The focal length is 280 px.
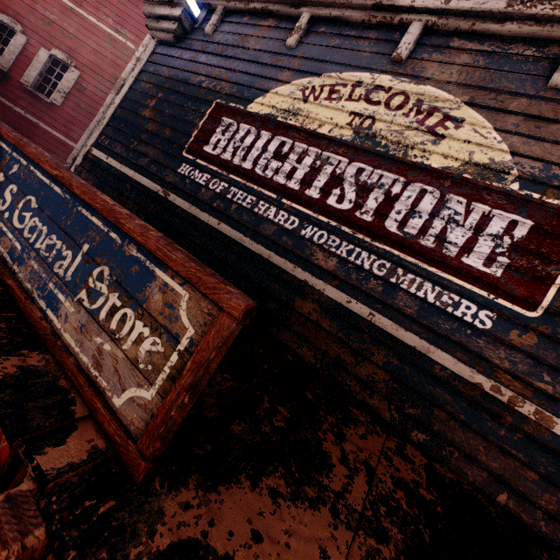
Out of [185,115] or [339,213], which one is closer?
[339,213]

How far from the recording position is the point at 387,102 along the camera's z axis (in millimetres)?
3418

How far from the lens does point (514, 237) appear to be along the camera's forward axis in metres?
2.60

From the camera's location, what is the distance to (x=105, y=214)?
5.51ft

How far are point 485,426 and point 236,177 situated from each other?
397 cm

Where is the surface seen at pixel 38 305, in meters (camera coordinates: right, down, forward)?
(-1.50, 0.16, 1.75)

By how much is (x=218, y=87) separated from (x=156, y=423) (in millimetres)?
5145

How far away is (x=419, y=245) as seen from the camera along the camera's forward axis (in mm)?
2895

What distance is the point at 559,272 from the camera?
7.96 feet

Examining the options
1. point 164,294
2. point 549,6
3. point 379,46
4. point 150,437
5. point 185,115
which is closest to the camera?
point 150,437

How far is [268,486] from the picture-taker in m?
1.43

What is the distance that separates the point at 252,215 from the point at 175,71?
3.69m

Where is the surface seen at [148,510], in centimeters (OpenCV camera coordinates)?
(-52, 91, 111)

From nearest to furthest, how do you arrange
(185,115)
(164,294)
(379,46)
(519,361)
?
(164,294), (519,361), (379,46), (185,115)

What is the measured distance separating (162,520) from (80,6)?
1487 cm

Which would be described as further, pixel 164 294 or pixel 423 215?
pixel 423 215

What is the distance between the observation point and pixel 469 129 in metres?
3.00

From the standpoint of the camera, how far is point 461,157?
9.67 feet

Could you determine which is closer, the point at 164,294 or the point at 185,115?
the point at 164,294

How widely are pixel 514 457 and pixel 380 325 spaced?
4.64 ft

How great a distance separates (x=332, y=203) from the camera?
3.38m

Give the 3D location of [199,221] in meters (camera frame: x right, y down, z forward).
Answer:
(-1.17, -0.85, 4.08)

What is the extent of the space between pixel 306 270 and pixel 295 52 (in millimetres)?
3419
